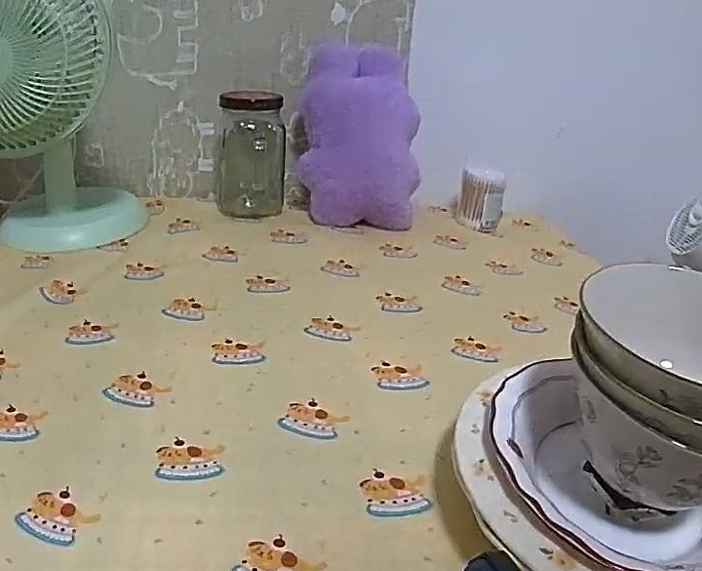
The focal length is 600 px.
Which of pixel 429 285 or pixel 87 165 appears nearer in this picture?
pixel 429 285

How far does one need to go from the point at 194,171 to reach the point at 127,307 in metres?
0.320

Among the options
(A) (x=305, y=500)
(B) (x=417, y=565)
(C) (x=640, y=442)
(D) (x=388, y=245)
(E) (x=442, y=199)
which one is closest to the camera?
(C) (x=640, y=442)

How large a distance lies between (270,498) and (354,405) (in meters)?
0.100

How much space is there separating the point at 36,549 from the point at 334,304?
0.321 m

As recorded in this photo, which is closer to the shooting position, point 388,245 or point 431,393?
point 431,393

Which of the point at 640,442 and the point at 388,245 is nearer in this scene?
the point at 640,442

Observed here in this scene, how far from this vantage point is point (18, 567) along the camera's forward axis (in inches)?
8.77

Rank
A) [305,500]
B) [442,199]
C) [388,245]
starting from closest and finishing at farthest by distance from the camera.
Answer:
[305,500]
[388,245]
[442,199]

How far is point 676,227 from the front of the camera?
2.556 ft

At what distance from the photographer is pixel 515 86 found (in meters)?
0.766

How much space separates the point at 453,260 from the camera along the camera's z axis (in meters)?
0.629

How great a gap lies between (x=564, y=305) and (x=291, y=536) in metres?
0.396

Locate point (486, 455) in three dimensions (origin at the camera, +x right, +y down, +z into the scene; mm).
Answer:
(69, 81, 285)

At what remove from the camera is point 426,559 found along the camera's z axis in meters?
0.270

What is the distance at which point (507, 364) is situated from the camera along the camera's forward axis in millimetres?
450

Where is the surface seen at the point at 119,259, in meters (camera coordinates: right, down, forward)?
(-0.221, -0.029, 0.547)

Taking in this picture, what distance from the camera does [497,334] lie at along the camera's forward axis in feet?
1.620

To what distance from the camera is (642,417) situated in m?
0.227

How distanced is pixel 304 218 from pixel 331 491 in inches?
17.23

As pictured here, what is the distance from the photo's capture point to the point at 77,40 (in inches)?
17.68

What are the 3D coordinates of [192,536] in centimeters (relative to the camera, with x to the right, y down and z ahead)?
(-7.4, 12.1, 26.4)

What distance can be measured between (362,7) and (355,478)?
58.2cm
